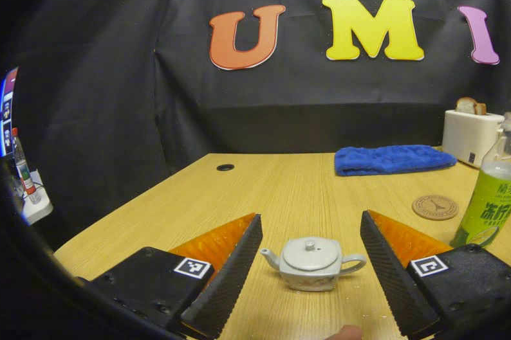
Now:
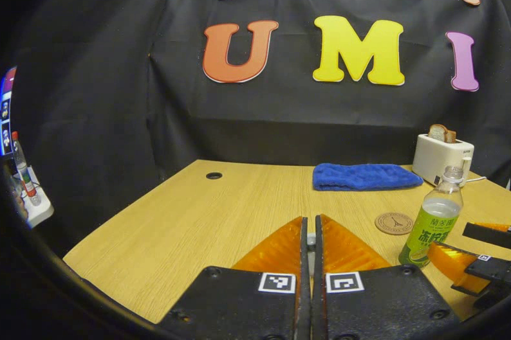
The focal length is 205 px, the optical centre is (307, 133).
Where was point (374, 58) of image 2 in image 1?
[389, 33]
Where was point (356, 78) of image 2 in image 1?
[372, 54]
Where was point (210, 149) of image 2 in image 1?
[222, 142]
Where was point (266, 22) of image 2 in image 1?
[272, 6]
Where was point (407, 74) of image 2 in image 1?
[425, 49]
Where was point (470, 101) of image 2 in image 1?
[491, 76]
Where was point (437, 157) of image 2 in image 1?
[469, 132]
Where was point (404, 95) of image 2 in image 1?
[425, 70]
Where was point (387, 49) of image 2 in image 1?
[401, 24]
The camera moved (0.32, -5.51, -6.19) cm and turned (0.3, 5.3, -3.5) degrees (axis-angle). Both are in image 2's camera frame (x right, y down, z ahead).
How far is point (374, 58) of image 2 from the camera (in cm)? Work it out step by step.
In image 1: (389, 33)
Lens distortion: too large to triangulate
Depth by eye ≈ 67.4 cm
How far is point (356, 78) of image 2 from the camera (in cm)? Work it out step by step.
In image 1: (372, 54)
Lens distortion: too large to triangulate
Depth by eye ≈ 68.7 cm
